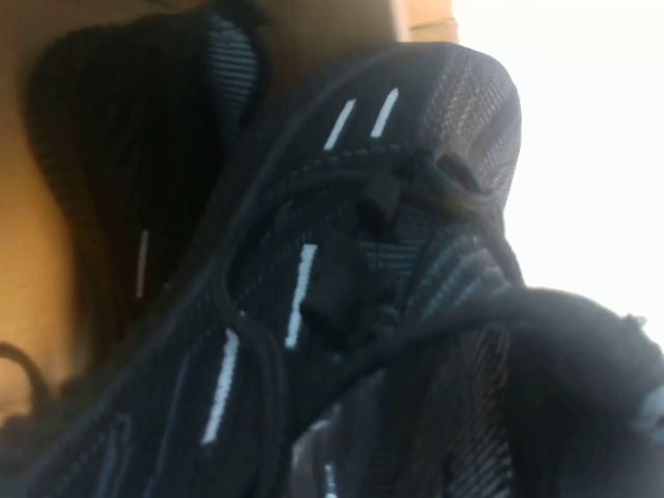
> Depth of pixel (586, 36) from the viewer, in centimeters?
42.7 cm.
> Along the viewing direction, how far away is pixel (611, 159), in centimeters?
44.2 cm.
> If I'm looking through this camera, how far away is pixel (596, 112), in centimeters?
43.5 cm.
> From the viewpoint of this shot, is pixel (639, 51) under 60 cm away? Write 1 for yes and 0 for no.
1
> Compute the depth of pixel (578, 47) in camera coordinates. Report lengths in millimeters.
431 mm.
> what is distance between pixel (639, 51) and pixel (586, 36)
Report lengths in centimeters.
3.6 cm.
